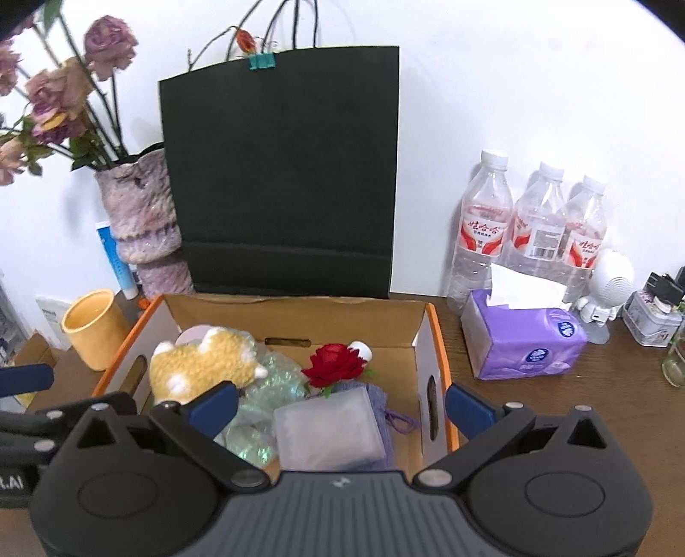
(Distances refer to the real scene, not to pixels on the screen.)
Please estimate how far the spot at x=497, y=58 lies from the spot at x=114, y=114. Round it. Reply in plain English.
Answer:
The actual distance between the spot at x=497, y=58 and the spot at x=114, y=114 is close to 45 centimeters.
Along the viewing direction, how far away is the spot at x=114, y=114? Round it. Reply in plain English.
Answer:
From the lens, the spot at x=114, y=114 is about 24 centimeters away.
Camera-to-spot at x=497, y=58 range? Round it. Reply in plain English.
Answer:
In this image, the depth of the spot at x=497, y=58 is roughly 25 centimeters.
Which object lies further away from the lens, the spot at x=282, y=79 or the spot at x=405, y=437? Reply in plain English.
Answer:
Ranking the spot at x=282, y=79 and the spot at x=405, y=437 by depth, the farther comes out as the spot at x=405, y=437.
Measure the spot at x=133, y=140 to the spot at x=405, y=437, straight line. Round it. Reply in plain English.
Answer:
The vector from the spot at x=133, y=140 to the spot at x=405, y=437 has a length of 59 centimeters.
